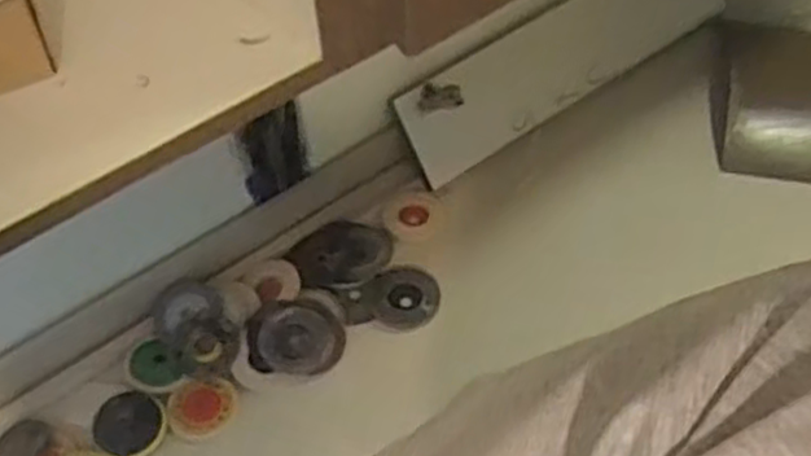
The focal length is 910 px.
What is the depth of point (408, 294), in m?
1.296
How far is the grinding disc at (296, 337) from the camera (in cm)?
124.1
